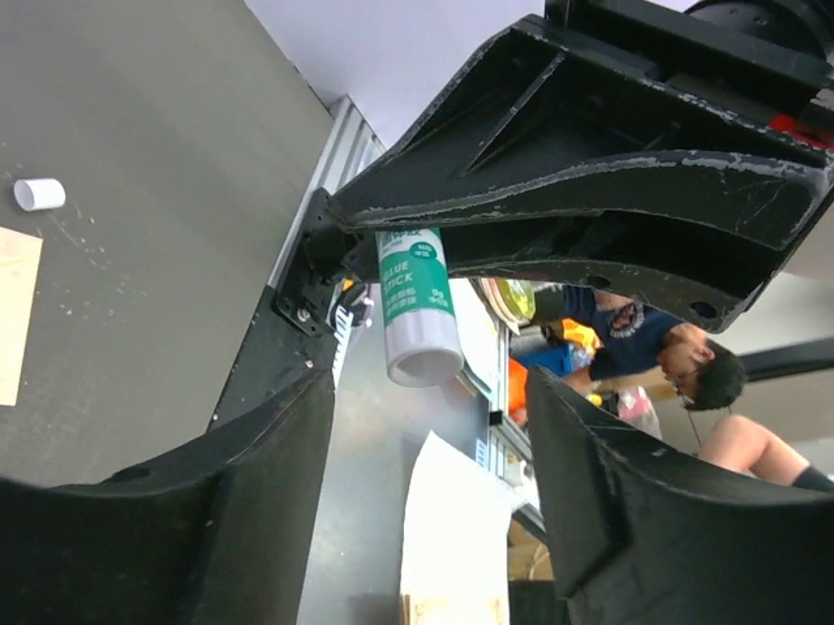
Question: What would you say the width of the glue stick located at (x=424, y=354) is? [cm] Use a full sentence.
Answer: To fit around the glue stick located at (x=424, y=354), the fingers should spread 1.8 centimetres.

